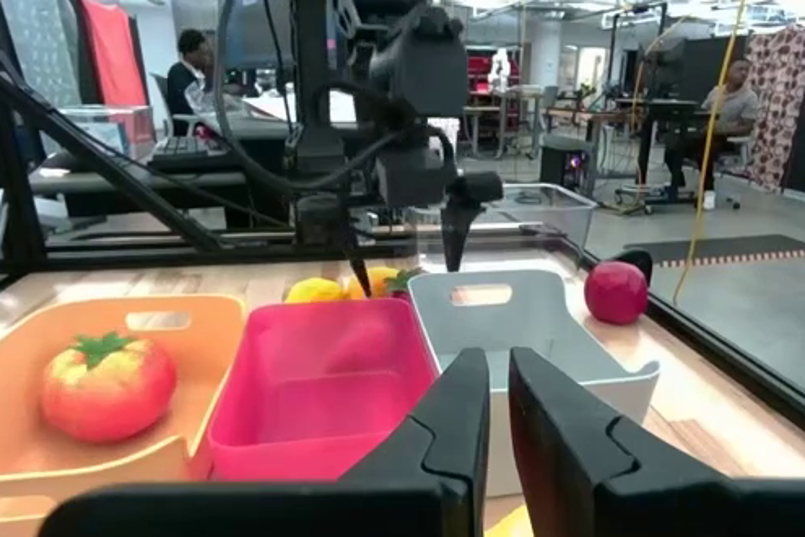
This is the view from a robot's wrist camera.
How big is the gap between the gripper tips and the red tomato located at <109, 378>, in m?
0.323 metres
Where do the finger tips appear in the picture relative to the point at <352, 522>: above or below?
above
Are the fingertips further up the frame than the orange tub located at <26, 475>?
yes
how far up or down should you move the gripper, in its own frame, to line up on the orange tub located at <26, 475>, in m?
down 0.094 metres
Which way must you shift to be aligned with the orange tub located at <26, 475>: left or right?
left
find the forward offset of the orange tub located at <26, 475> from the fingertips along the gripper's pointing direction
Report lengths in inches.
3.1 inches
